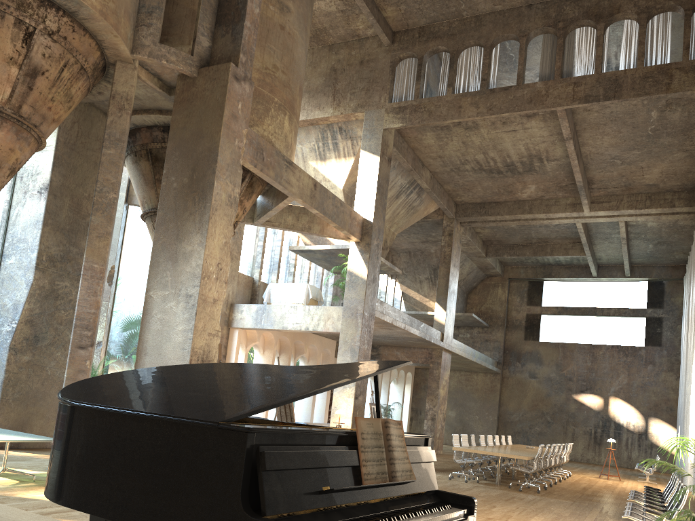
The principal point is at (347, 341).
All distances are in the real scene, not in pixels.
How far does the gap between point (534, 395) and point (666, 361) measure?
5.99m

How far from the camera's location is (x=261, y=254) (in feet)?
61.9

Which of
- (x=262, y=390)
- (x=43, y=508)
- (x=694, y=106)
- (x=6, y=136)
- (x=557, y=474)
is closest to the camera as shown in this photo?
(x=262, y=390)

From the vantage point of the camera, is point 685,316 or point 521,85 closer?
point 521,85

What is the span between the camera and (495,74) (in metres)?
15.0

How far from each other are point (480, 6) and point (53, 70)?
35.3 feet

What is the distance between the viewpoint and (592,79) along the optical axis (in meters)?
13.6

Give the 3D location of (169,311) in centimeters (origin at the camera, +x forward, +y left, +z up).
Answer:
(908, 271, 46)

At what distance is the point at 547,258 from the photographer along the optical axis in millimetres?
28337

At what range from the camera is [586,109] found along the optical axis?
1489 cm

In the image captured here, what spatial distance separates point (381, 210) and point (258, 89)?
17.2 ft

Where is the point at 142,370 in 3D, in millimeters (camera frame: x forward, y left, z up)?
(2734, 938, -133)

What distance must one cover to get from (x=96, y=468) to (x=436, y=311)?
20686mm

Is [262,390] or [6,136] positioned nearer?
[262,390]

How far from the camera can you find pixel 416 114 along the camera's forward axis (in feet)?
50.8

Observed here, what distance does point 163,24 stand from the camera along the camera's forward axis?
37.0ft

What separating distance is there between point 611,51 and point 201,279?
17.1 metres

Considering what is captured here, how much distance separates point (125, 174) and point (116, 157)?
564 cm

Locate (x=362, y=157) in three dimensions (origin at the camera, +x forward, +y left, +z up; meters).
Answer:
(16.00, -0.41, 4.92)

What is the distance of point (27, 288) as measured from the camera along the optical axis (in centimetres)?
1032

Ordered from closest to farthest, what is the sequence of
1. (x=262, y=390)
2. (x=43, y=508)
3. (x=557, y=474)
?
(x=262, y=390), (x=43, y=508), (x=557, y=474)

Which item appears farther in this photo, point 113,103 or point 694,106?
point 694,106

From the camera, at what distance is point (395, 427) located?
7.71ft
